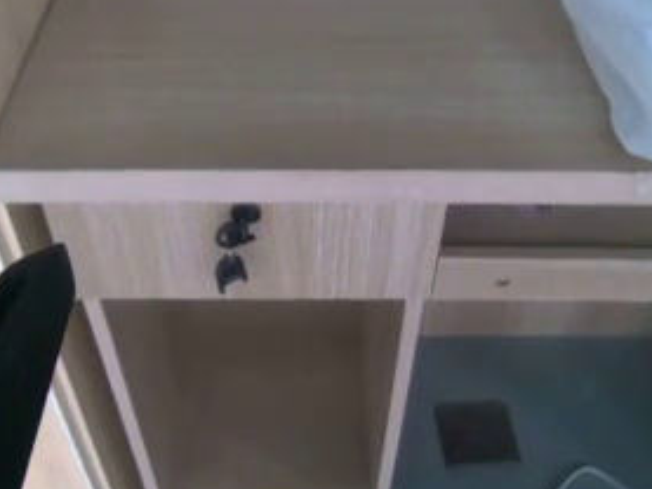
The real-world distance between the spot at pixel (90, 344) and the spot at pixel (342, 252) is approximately 26.8 centimeters.
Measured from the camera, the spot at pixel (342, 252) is 56.5 centimeters away.
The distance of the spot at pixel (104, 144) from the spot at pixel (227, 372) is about 57.0 centimeters.
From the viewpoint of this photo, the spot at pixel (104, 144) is 50.4 centimeters away.
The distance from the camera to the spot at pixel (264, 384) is 101.6 centimeters.
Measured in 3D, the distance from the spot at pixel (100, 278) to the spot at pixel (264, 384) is 48.7 centimeters.
